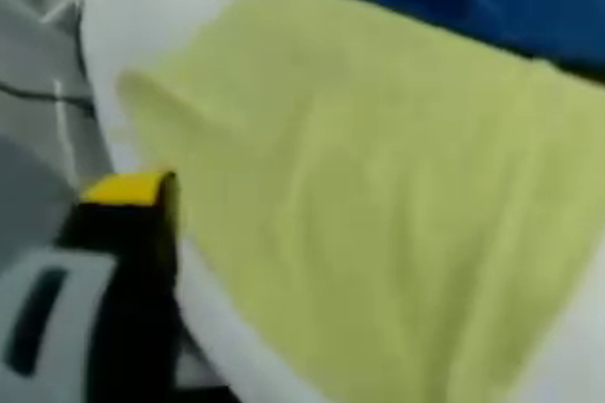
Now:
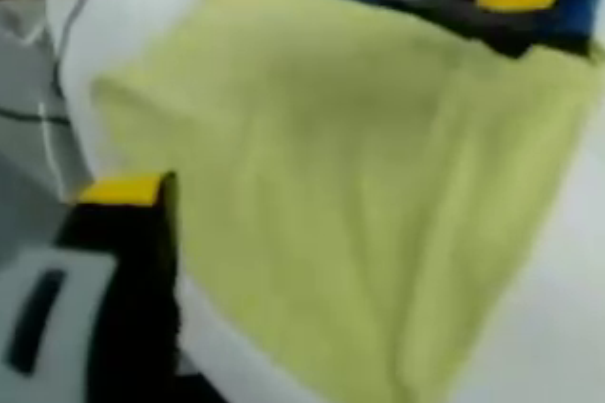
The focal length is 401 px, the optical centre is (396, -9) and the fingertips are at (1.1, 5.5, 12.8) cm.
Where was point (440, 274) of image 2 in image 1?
[491, 303]
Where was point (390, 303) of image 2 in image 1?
[434, 327]
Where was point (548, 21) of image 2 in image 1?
[603, 55]
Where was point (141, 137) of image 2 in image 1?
[173, 141]
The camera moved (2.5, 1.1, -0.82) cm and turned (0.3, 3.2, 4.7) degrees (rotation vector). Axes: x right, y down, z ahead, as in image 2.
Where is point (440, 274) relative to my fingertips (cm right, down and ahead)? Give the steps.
In image 1: (491, 303)
Lens distortion: too large to triangulate
Depth by eye ≈ 14.3 cm
Right of the camera ≈ 1.9 cm
Down from the camera ≈ 12.4 cm
Offset = (right, down, depth) - fingertips = (1.9, 12.4, 14.3) - (1.1, 5.5, 12.8) = (0.8, 6.9, 1.5) cm
Between the fingers? no
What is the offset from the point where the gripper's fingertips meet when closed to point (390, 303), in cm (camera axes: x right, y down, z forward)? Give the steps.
In image 1: (434, 327)
Lens distortion: too large to triangulate
Depth by eye ≈ 13.5 cm
Right of the camera ≈ -0.3 cm
Down from the camera ≈ 13.5 cm
Offset = (right, down, depth) - fingertips = (-0.3, 13.5, 13.5) - (1.1, 5.5, 12.8) = (-1.4, 8.0, 0.7) cm
Between the fingers? no
